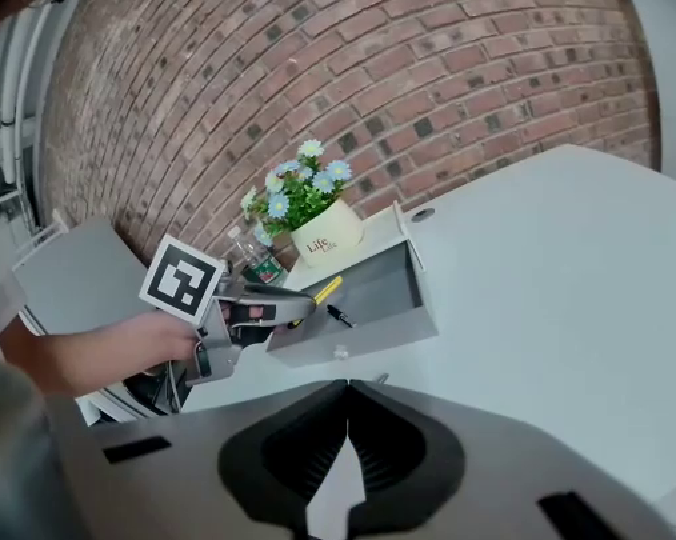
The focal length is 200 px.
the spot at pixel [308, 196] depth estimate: 0.290 meters
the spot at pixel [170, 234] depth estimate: 0.699 meters
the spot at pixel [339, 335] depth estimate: 0.223 meters
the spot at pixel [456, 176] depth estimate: 0.459 meters
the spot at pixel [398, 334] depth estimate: 0.208 meters
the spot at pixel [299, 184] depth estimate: 0.285 meters
